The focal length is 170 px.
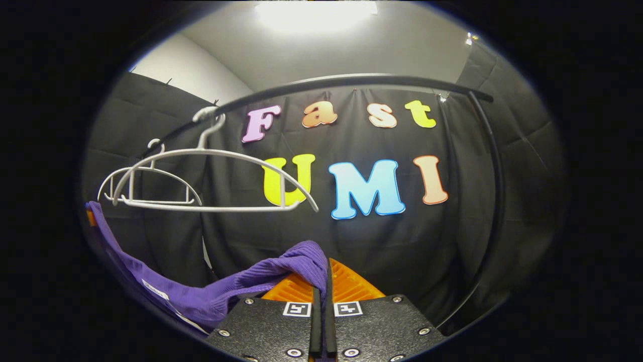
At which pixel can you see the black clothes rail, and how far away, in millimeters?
(351, 80), 159 millimeters

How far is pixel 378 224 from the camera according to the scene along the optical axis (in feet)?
2.276

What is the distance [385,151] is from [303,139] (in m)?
0.478

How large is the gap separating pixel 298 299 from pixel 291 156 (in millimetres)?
882

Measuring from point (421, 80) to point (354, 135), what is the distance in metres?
0.728

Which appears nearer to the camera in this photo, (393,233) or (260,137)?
(393,233)

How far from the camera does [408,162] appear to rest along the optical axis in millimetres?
753

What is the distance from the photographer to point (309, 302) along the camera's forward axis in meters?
0.073

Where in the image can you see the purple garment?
(226, 294)

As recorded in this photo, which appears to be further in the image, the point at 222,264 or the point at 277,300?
the point at 222,264

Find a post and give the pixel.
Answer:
(499, 194)

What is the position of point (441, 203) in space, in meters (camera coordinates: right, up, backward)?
(0.624, -0.116, -0.672)

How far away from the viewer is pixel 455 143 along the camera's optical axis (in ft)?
2.199

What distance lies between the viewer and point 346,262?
26.17 inches

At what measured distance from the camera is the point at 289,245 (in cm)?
73.2

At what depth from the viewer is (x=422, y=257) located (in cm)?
62.4

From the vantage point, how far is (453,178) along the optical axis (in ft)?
2.215

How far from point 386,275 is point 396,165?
2.060 ft

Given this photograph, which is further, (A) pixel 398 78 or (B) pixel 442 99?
(B) pixel 442 99

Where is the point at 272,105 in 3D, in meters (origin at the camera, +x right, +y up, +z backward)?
(-0.373, 0.657, -1.006)
